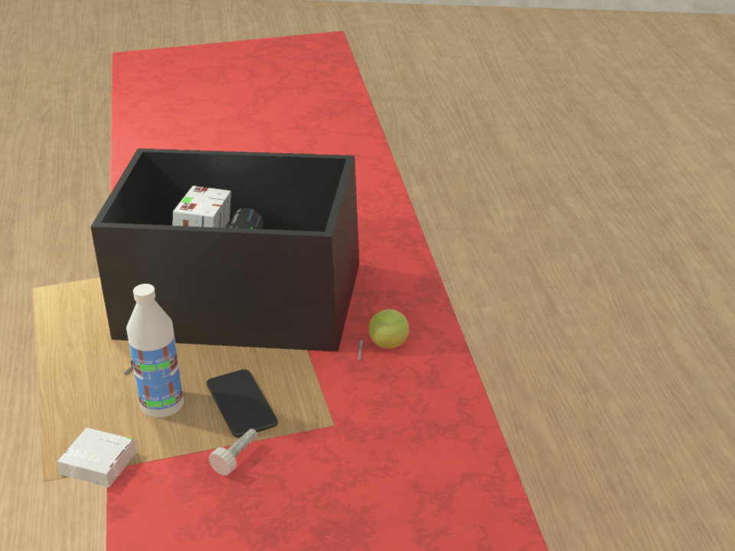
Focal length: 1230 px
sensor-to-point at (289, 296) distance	1.94 m
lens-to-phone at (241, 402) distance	1.88 m
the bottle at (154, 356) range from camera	1.80 m
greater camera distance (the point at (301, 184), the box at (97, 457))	the point at (301, 184)
